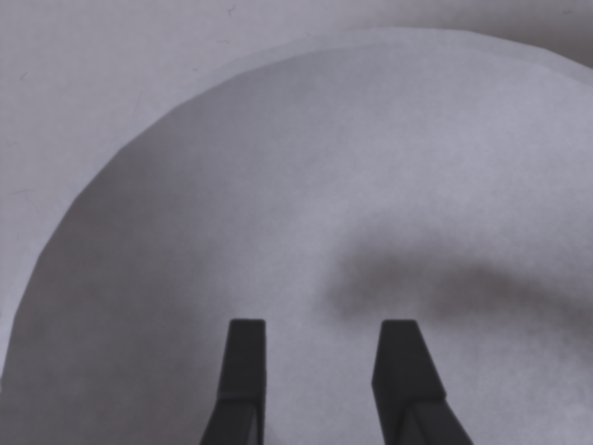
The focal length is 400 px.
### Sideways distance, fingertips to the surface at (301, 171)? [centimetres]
Estimate: 0.4 centimetres left.

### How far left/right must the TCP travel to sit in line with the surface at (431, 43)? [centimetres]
Estimate: 2.0 centimetres right.

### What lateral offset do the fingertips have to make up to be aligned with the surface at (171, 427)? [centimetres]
4.4 centimetres left, approximately.

